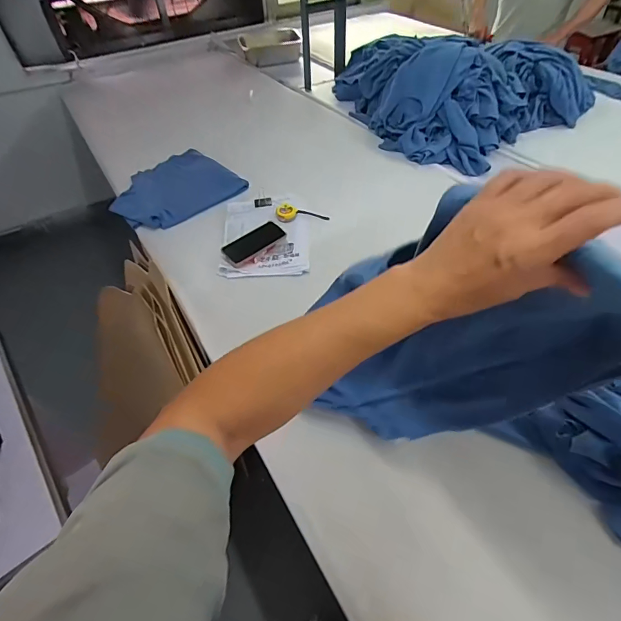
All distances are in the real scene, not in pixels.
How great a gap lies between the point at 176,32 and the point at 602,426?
8.037 ft

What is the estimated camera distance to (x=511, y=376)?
2.009ft

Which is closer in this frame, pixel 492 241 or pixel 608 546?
pixel 492 241

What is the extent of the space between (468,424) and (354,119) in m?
1.172

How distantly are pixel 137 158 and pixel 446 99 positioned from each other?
1216 millimetres

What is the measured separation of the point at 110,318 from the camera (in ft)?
3.472

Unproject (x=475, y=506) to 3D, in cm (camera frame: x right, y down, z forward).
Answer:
(25.7, 30.7, 62.4)

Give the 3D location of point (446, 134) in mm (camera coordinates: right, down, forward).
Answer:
(419, -545, 1235)

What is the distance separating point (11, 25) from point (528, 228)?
7.524 ft

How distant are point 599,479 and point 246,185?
1.070 m

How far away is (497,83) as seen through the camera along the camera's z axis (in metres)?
1.262

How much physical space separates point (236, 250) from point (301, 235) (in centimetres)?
17.1

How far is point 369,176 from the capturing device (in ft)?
3.951

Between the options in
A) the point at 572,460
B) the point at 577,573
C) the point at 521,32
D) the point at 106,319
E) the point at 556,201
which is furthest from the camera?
the point at 521,32

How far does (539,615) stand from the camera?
54.7 cm

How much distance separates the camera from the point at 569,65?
131.1cm

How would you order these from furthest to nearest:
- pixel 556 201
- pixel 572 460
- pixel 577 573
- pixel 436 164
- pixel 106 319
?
1. pixel 436 164
2. pixel 106 319
3. pixel 572 460
4. pixel 577 573
5. pixel 556 201

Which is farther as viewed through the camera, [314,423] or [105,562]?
[314,423]

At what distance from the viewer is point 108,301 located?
3.558 ft

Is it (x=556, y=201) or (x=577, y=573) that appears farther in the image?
(x=577, y=573)

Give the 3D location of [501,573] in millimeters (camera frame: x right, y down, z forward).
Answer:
(278, 382, 580)

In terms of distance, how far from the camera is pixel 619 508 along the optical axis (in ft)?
1.964

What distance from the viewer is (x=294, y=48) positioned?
76.22 inches
